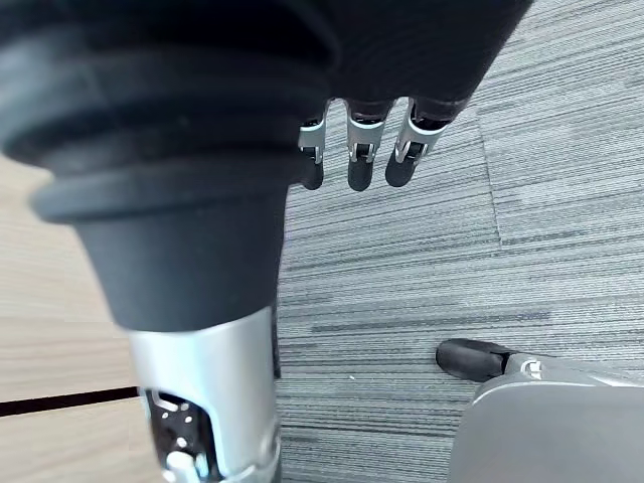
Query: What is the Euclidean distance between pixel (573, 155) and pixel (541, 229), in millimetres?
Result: They're about 156 millimetres apart.
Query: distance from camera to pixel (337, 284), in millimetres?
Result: About 700 millimetres from the camera.
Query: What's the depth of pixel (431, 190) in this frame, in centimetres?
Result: Close to 66 centimetres.
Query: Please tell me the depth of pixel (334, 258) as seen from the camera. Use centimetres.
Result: Looks like 72 centimetres.
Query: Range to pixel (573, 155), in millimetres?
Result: 562 millimetres or so.
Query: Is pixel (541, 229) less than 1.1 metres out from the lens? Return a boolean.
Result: True
